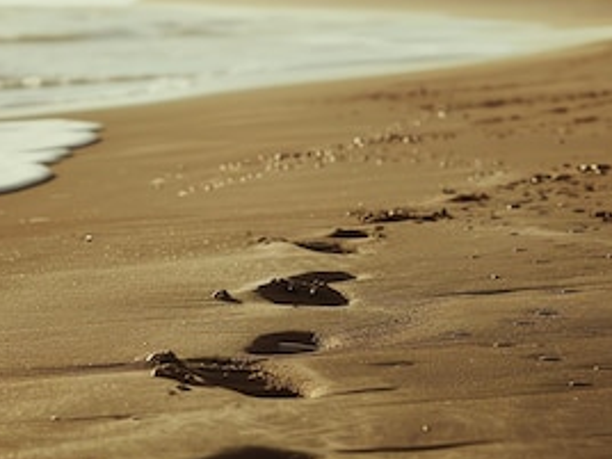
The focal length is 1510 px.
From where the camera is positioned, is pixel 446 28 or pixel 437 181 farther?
pixel 446 28

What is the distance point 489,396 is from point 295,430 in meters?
0.50

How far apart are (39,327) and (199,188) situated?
130 inches

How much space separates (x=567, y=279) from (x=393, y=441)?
5.82 feet

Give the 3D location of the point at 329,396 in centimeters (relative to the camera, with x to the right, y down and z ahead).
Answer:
(5, 36, 329)

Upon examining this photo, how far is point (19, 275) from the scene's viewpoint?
16.8ft

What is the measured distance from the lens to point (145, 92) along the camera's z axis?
1650cm

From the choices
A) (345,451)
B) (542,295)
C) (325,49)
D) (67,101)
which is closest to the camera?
(345,451)

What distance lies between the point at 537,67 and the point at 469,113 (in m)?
6.07

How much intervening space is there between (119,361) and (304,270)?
1281 mm

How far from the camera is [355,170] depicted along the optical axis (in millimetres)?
7844

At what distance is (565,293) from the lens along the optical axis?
4393mm

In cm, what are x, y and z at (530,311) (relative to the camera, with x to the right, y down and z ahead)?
(62, 23, 416)

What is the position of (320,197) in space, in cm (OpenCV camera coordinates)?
(7, -14, 676)

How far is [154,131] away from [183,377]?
7605 millimetres

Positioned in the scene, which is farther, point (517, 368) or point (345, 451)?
point (517, 368)

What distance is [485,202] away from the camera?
6.37 metres

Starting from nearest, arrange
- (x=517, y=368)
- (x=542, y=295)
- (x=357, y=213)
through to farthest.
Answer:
(x=517, y=368)
(x=542, y=295)
(x=357, y=213)

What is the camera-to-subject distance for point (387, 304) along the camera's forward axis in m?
4.33

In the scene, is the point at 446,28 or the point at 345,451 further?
the point at 446,28

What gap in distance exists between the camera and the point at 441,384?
3393 millimetres

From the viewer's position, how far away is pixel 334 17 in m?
57.7

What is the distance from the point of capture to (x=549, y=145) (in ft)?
28.7
